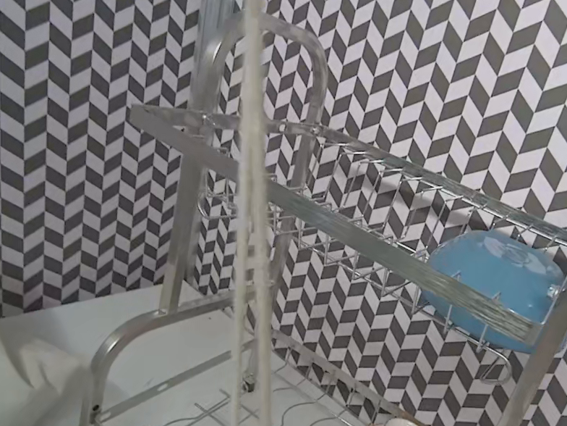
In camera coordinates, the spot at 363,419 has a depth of 0.650 m.
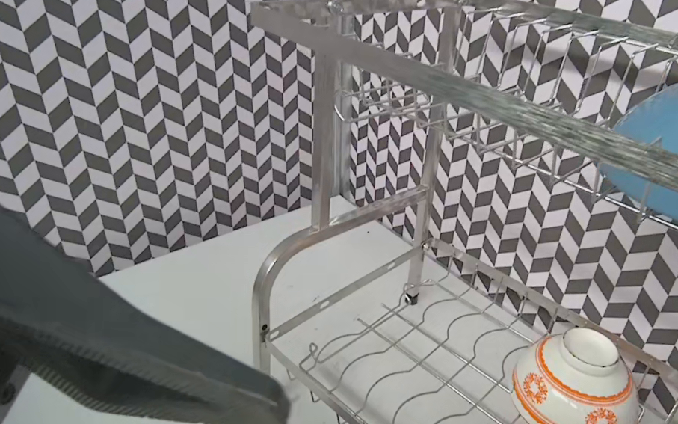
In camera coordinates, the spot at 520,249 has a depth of 0.589 m.
